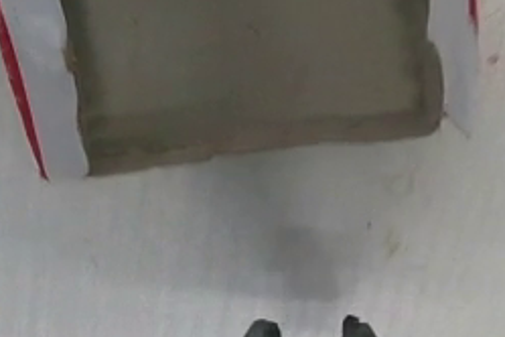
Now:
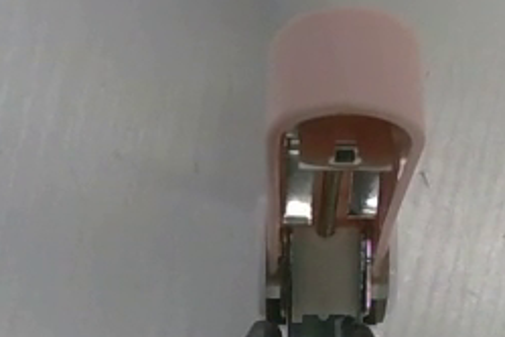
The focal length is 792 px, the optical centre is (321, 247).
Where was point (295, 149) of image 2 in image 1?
moved
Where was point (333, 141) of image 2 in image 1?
moved
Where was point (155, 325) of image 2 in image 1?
out of view
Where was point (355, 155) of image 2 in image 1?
moved
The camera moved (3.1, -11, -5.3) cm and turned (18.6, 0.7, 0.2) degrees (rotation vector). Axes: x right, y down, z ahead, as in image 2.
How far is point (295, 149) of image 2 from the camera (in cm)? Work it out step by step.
Same point in image 1: it moved, so can't triangulate
Depth by eye ~ 11.4 cm
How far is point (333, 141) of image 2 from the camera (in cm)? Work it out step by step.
Same point in image 1: it moved, so can't triangulate
Depth by eye ~ 10.8 cm
